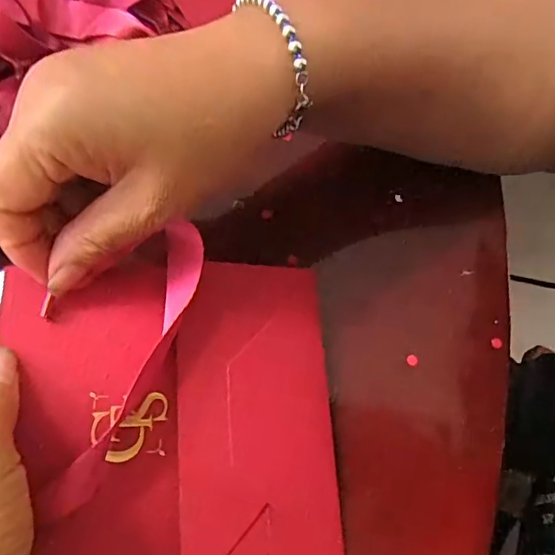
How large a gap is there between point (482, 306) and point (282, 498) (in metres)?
0.141

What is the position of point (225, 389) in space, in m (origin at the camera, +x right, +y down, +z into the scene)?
(-0.022, 0.048, 0.213)

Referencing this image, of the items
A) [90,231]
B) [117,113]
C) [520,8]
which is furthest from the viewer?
[520,8]

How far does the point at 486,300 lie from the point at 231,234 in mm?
175

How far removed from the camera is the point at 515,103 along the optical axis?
0.806 ft

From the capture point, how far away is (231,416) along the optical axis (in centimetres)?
21.1

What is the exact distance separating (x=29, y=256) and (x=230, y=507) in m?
0.127

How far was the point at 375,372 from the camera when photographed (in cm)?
24.8

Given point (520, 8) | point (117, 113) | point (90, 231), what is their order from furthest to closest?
point (520, 8)
point (90, 231)
point (117, 113)

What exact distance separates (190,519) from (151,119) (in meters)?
0.147

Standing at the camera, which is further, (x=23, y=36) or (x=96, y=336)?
(x=23, y=36)

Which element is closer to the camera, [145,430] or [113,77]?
[113,77]

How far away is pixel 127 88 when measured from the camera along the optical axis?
16.6 centimetres

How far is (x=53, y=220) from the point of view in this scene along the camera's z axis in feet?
0.676

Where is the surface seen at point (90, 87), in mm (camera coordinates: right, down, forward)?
(-60, -60, 164)

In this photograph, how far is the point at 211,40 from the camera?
0.182m

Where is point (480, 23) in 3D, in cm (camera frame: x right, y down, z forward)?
(9.1, -11.3, 24.0)

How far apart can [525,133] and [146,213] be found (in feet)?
0.620

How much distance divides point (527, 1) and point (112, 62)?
0.199m

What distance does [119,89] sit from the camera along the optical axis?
0.544 ft

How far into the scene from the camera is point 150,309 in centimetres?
21.9

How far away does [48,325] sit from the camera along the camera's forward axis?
8.06 inches
